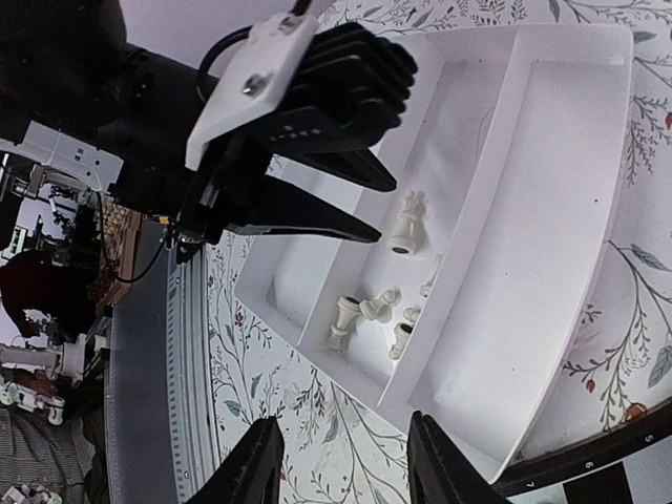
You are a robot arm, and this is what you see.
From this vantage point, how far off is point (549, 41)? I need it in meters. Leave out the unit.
0.183
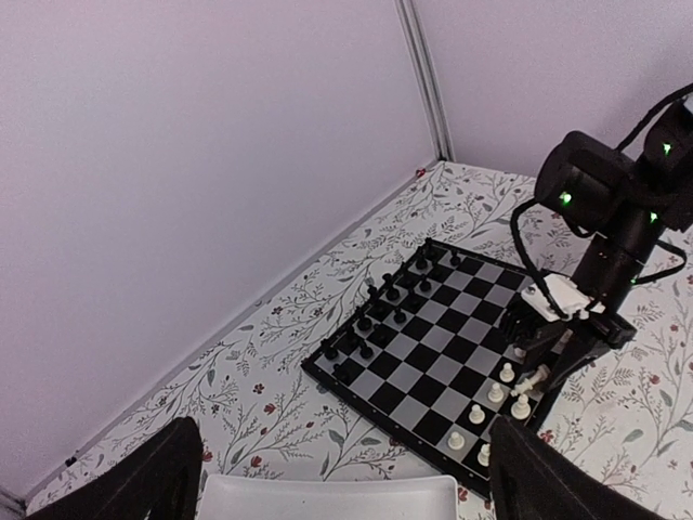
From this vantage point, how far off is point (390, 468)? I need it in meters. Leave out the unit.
0.334
